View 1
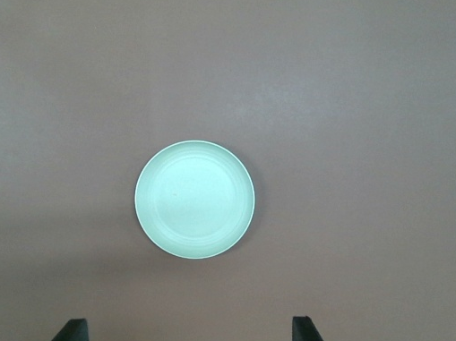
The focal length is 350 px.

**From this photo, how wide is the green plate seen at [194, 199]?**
22.5cm

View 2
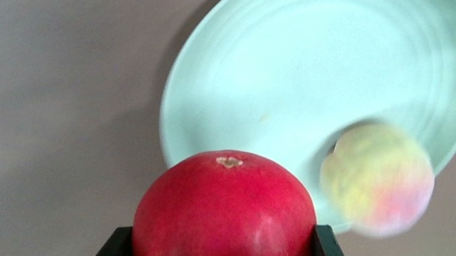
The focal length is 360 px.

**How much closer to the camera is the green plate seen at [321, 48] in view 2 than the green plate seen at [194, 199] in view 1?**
42.3cm

